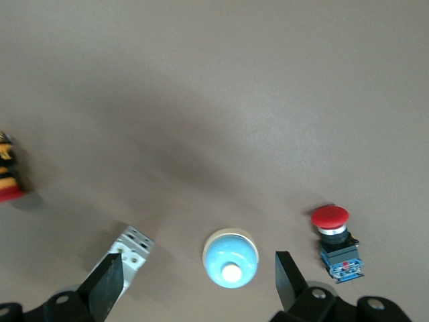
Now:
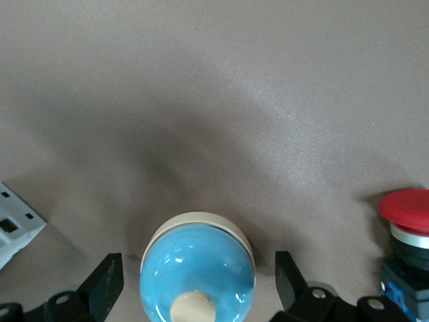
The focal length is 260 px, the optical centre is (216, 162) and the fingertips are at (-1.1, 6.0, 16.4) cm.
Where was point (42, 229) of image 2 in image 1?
[151, 247]
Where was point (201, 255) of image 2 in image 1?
[231, 249]
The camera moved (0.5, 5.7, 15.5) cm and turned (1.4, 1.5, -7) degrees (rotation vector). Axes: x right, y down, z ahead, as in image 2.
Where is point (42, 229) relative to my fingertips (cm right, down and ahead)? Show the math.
In image 1: (151, 247)
Lens distortion: small
Without the rotation = (151, 247) rotated by (-1.4, -1.5, 7) degrees = (133, 246)
Shift in x = 133 - 42 = 91 px
Pixels from centre = 133 - 216 = -83 px
Depth = (focal length * move right - pixels from centre * move ahead) / shift = (260 * 0.5 - (-83) * 15.5) / 91 = (130 - (-1286.5)) / 91 = 1416.5 / 91 = 15.6 cm
Right of the camera = (x - centre x) * depth / focal length = (42 - 216) * 15.6 / 260 = -10.4 cm
Down from the camera = (y - centre y) * depth / focal length = (229 - 162) * 15.6 / 260 = 4.0 cm
From the fingertips = (right, down, depth) - fingertips = (-10.4, 4.0, 15.6) - (-1.1, 6.0, 16.4) = (-9.3, -2.0, -0.8) cm
Between the fingers? no
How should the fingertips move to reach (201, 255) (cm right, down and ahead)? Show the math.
In image 1: (231, 249)
Lens distortion: small, but there's too little parallax to triangulate reliably
Depth ~ 11.9 cm
Right of the camera = (x - centre x) * depth / focal length = (201 - 216) * 11.9 / 260 = -0.7 cm
Down from the camera = (y - centre y) * depth / focal length = (255 - 162) * 11.9 / 260 = 4.3 cm
From the fingertips = (right, down, depth) - fingertips = (-0.7, 4.3, 11.9) - (-1.1, 6.0, 16.4) = (0.4, -1.7, -4.5) cm
Between the fingers? no
